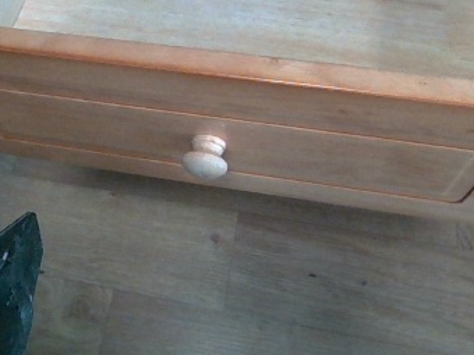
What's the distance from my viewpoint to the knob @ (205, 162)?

Looks like 0.299 meters.

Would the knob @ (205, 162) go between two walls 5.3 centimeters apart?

Yes.

